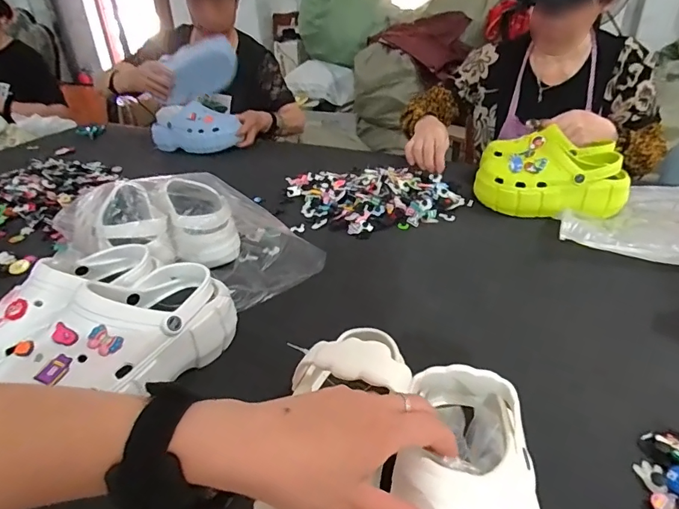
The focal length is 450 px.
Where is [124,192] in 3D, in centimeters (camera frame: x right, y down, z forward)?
(-32.6, -9.4, 68.5)

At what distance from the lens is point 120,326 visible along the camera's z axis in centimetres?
45.7

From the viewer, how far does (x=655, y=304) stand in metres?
0.58

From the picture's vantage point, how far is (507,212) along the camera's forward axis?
814mm

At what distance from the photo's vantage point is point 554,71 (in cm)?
103.3

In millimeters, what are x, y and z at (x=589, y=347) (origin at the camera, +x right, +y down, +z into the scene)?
(291, 108, 523)

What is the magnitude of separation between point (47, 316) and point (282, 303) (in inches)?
11.02

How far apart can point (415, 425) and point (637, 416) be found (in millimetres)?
304

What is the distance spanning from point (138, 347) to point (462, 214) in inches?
23.73

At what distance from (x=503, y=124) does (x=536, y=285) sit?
0.63 meters

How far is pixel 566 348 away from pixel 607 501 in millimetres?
187

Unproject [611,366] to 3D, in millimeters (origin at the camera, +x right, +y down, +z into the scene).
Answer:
(301, 125, 496)

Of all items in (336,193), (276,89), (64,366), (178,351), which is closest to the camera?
(64,366)

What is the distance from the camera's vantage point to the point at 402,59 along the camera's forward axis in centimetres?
248.5

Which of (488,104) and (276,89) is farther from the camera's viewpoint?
(276,89)

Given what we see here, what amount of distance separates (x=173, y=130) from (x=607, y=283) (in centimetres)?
107.2

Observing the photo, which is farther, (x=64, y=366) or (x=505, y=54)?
(x=505, y=54)

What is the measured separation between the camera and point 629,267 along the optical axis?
27.30 inches

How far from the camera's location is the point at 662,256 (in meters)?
0.64

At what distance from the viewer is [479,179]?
2.791 ft

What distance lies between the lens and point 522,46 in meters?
1.07

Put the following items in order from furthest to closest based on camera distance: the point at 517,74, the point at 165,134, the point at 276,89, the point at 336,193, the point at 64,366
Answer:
the point at 276,89 → the point at 165,134 → the point at 517,74 → the point at 336,193 → the point at 64,366

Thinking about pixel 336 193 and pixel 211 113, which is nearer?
pixel 336 193
